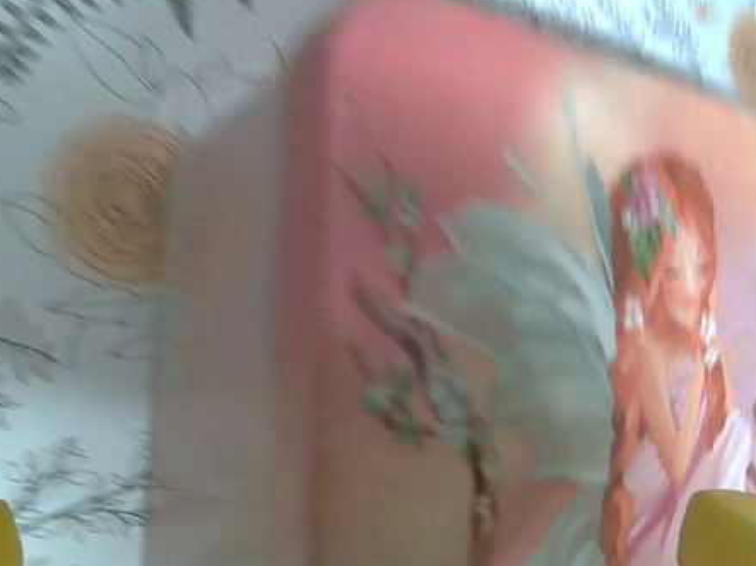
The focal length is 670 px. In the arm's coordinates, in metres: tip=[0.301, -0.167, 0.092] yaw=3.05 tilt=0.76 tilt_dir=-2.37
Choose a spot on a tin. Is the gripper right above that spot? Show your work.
Tin: at (467, 383)
Going straight down, the gripper lands at: (349, 525)
Error right in the image ≈ 0.013 m
Error up in the image ≈ 0.019 m
Image right, in the arm's axes = (cos(yaw), sin(yaw)) = (cos(3.05), sin(3.05)) = (-0.996, 0.091)
Image up, in the arm's axes = (-sin(yaw), cos(yaw)) = (-0.091, -0.996)
Move = error right × image right + error up × image up = 0.013 × (-0.996, 0.091) + 0.019 × (-0.091, -0.996) = (-0.015, -0.018) m
New position = tip + move = (0.301, -0.167) + (-0.015, -0.018) = (0.286, -0.185) m
Length of the move = √((-0.015)² + (-0.018)²) = 0.023 m
Lined up (within 0.02 m)? 0.023 ≥ 0.02, so no
